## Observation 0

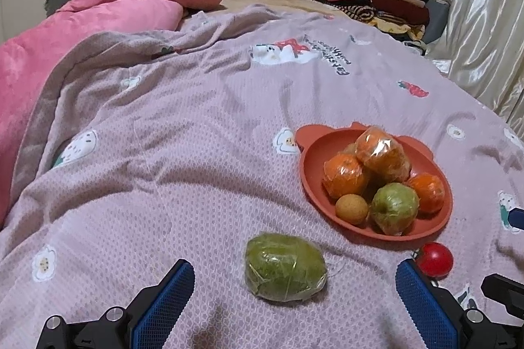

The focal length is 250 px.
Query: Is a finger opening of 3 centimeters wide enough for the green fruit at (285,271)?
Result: No
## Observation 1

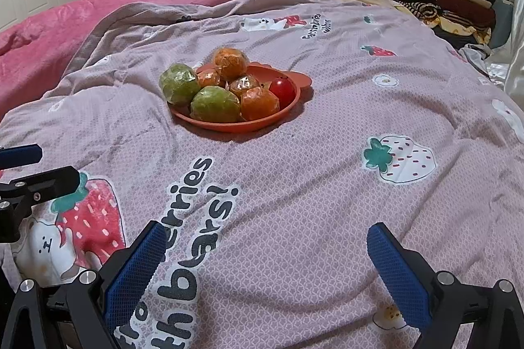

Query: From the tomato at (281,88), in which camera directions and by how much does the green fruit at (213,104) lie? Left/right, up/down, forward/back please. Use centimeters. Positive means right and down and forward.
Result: [-6.7, 2.2, -2.3]
